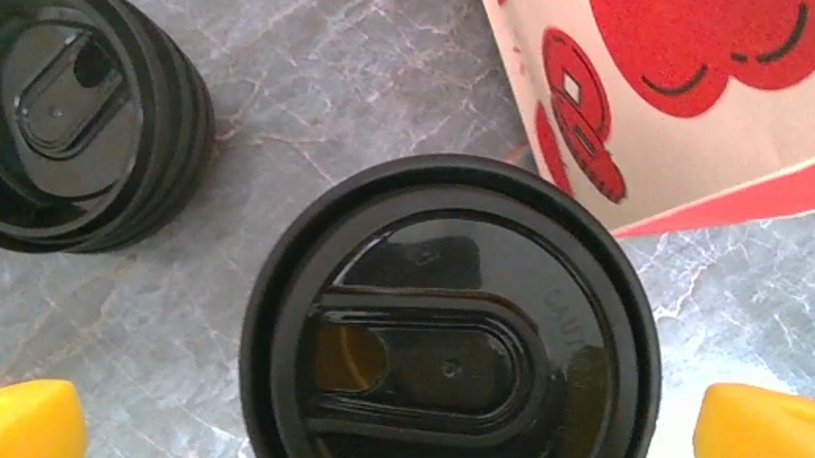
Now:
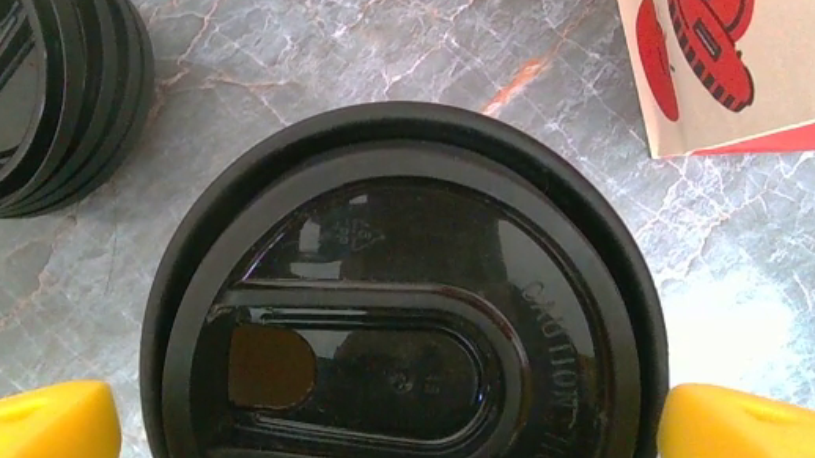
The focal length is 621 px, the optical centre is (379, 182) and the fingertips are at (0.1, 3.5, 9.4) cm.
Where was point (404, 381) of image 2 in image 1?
[454, 368]
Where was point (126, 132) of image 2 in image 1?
[191, 180]
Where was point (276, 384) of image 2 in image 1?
[353, 372]
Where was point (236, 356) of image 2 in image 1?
[322, 349]
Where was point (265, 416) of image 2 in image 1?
[344, 397]
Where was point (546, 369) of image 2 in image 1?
[565, 357]
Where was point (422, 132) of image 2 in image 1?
[465, 178]
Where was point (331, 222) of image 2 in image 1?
[401, 243]
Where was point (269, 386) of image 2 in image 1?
[348, 373]
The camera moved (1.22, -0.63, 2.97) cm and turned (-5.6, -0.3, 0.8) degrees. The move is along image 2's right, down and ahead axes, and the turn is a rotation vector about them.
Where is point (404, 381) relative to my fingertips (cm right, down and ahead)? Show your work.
In image 1: (454, 368)
Lens distortion: small
Without the rotation = (454, 368) rotated by (5.6, 0.3, -0.8) degrees = (458, 303)
Parallax in y = 303 - 381 = -78 px
Pixels from centre = 303 - 182 = 121 px
Depth = (focal length * move down - pixels from centre * move ahead) / parallax = (621 * (-0.63) - 121 * 2.97) / (-78) = (-391.23 - 359.37) / (-78) = -750.6 / (-78) = 9.6 cm
Right of the camera = (x - centre x) * depth / focal length = (404 - 379) * 9.6 / 621 = 0.4 cm
Down from the camera = (y - centre y) * depth / focal length = (381 - 182) * 9.6 / 621 = 3.1 cm
Offset = (right, down, depth) - fingertips = (0.4, 3.1, 9.6) - (0.1, 3.5, 9.4) = (0.3, -0.4, 0.2) cm
Would closing now pinch that exact spot? yes
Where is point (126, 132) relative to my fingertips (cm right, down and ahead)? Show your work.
In image 1: (191, 180)
Lens distortion: small
Without the rotation = (191, 180) rotated by (5.6, 0.3, -0.8) degrees = (193, 122)
Parallax in x = 193 - 126 = 67 px
Pixels from centre = 193 - 379 = -186 px
Depth = (focal length * move right - pixels from centre * move ahead) / parallax = (621 * 1.22 - (-186) * 2.97) / 67 = (757.62 - (-552.42)) / 67 = 1310.04 / 67 = 19.6 cm
Right of the camera = (x - centre x) * depth / focal length = (126 - 379) * 19.6 / 621 = -8.0 cm
Down from the camera = (y - centre y) * depth / focal length = (132 - 182) * 19.6 / 621 = -1.6 cm
Offset = (right, down, depth) - fingertips = (-8.0, -1.6, 19.6) - (0.1, 3.5, 9.4) = (-8.1, -5.1, 10.2) cm
Would closing now pinch that exact spot? no
